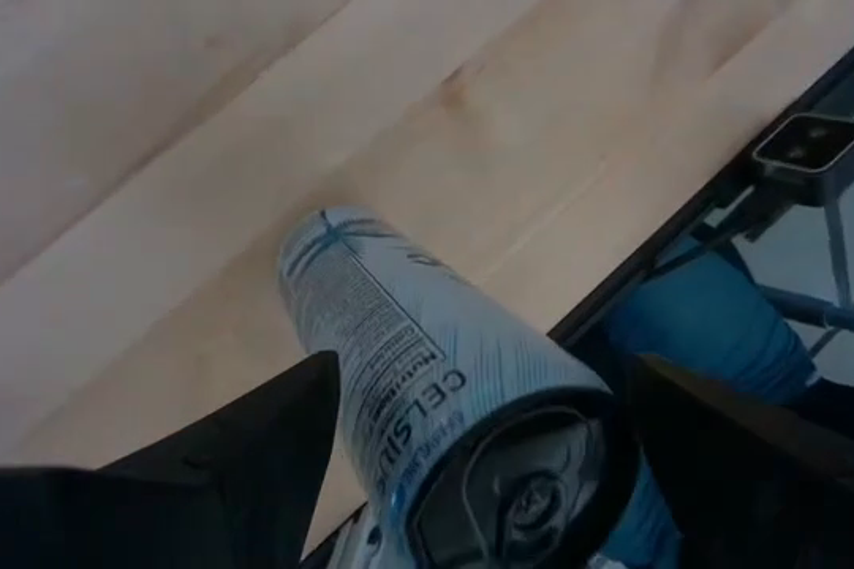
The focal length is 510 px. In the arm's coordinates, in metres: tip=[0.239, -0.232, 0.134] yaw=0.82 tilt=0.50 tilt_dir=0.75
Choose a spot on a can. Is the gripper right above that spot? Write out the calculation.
Can: pixel (492, 451)
Spot straight below the gripper: (495, 378)
Error right in the picture ≈ -0.007 m
Error up in the picture ≈ -0.009 m
Picture right, in the arm's axes = (cos(yaw), sin(yaw)) = (cos(0.82), sin(0.82)) = (0.682, 0.731)
Picture up, in the arm's axes = (-sin(yaw), cos(yaw)) = (-0.731, 0.682)
Move = error right × picture right + error up × picture up = -0.007 × (0.682, 0.731) + (-0.009) × (-0.731, 0.682) = (0.002, -0.011) m
New position = tip + move = (0.239, -0.232) + (0.002, -0.011) = (0.241, -0.243) m
Distance to move = √(0.002² + (-0.011)²) = 0.011 m
Lined up (within 0.02 m)? 0.011 < 0.02, so yes
